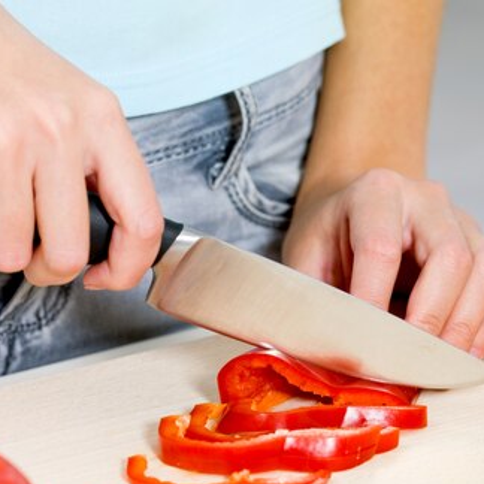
How much distance separates the camera from the belt loop at (239, 142) (inches)?
Approx. 46.4 inches.
Estimate, in the real 3D scene, the distance from the chopped vegetable pile at (280, 432) to the knife at (275, 303). Answer in inches.
Approx. 2.4 inches.
is the chopped vegetable pile at (280, 432) closer than 100 inches to the camera
True or false?
True.
When you look at this photo, can you tell me which of the two, the knife at (275, 303) or the spot at pixel (402, 114), is positioned farther away from the camera that took it?
The spot at pixel (402, 114).
